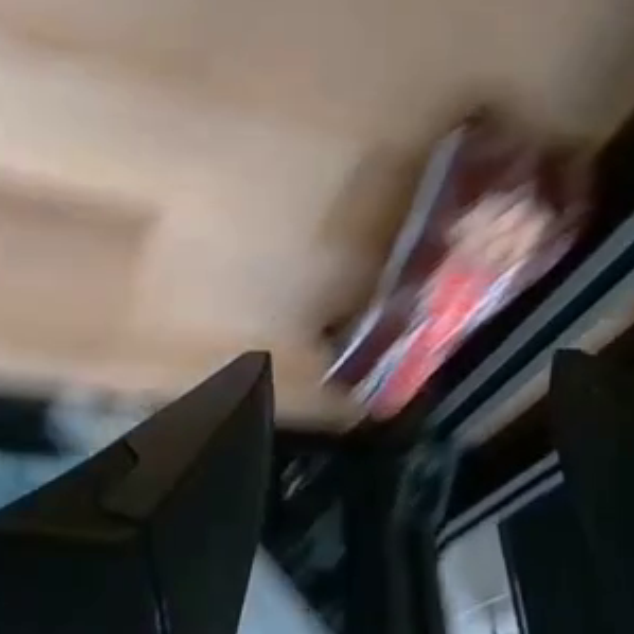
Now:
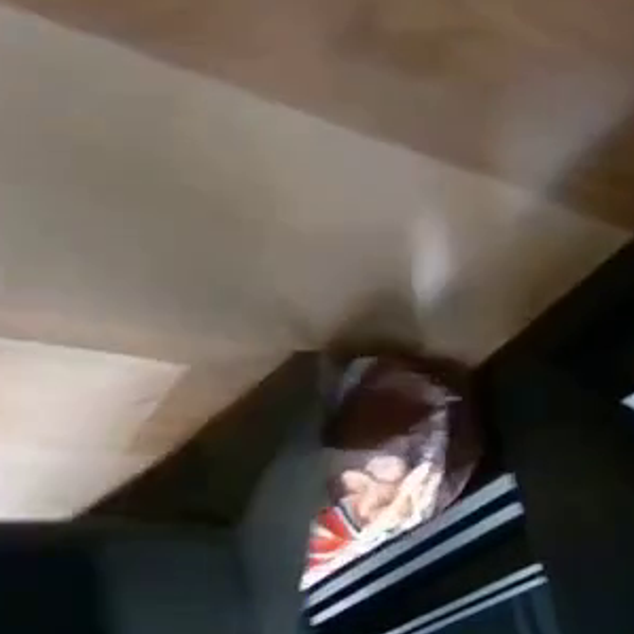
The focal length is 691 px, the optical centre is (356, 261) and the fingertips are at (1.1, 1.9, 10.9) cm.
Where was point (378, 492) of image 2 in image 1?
[498, 245]
